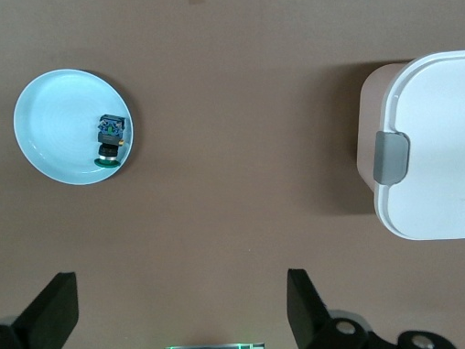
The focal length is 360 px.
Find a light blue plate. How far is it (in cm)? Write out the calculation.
Pixel: (60, 106)
Opposite edges: (14, 127), (132, 127)
Span in the image = 132 - 14 = 118 px
Actual span ~ 18.3 cm
Depth = focal length * actual span / span in the image = 360 * 18.3 / 118 = 55.8 cm
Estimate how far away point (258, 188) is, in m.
0.59
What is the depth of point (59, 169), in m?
0.58
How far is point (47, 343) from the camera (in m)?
0.12
